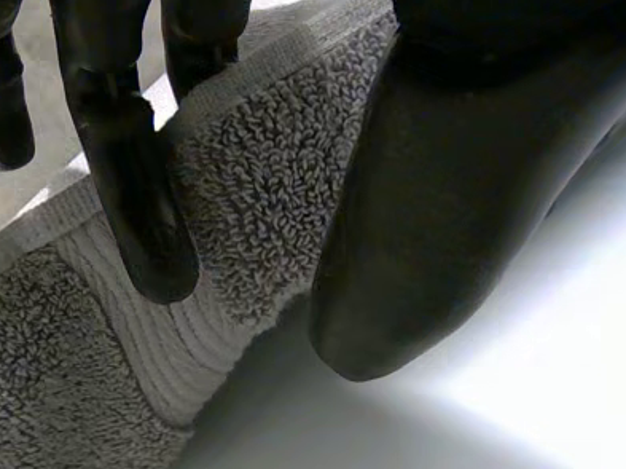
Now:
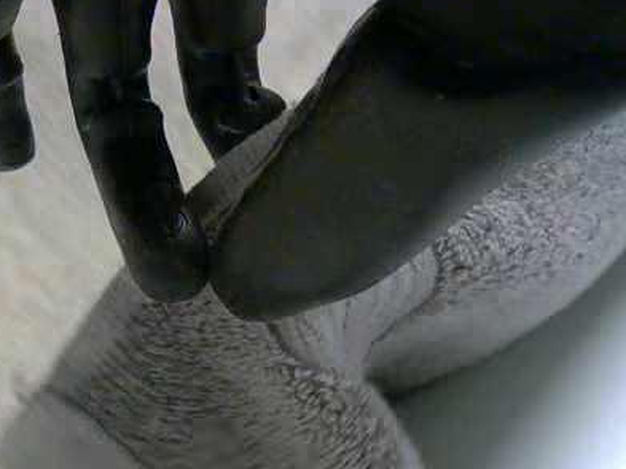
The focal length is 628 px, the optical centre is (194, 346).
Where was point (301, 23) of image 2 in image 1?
out of view
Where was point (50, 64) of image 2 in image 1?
out of view
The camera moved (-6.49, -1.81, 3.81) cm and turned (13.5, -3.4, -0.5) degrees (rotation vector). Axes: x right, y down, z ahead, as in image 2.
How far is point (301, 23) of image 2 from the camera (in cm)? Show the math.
Match in image 1: out of view, so can't triangulate
Depth by eye ≈ 77.7 cm
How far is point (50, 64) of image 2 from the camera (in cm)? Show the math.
Match in image 1: out of view, so can't triangulate
Depth by eye ≈ 63.9 cm
